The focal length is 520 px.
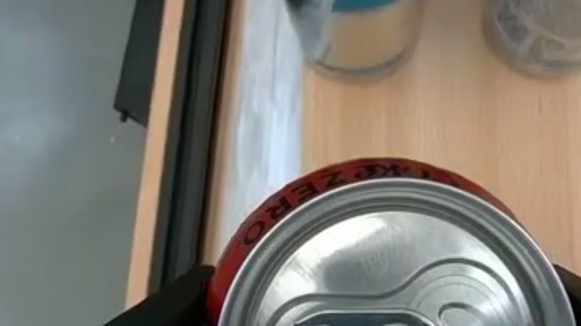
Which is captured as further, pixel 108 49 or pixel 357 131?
pixel 108 49

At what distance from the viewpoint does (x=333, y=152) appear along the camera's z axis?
8.53 inches

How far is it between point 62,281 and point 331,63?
109.9 cm

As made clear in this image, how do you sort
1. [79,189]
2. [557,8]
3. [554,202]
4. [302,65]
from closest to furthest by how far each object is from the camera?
[557,8] → [554,202] → [302,65] → [79,189]

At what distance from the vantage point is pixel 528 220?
0.660 feet

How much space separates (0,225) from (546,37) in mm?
1243

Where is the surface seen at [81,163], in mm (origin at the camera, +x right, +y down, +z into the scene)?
(-462, 3, 1178)

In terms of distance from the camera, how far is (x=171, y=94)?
263 millimetres

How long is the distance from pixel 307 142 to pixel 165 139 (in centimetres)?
8.0

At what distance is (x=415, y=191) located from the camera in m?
0.079

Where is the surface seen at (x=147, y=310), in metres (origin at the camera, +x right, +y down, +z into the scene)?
(-0.023, 0.023, 0.082)

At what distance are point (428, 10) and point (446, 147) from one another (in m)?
0.059

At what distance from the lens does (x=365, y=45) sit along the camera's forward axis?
0.603 feet

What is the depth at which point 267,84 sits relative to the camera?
259 mm

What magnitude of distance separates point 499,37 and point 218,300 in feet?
0.556

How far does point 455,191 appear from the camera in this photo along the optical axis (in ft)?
0.258

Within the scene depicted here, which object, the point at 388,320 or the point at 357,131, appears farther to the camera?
the point at 357,131

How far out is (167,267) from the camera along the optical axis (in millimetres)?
248

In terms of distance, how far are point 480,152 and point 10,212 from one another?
119.6 centimetres

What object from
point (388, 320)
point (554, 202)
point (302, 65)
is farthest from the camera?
point (302, 65)

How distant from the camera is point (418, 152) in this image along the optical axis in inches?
8.35

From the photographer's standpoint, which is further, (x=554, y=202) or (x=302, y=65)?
(x=302, y=65)

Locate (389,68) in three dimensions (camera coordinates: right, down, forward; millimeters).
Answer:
(40, -37, 209)
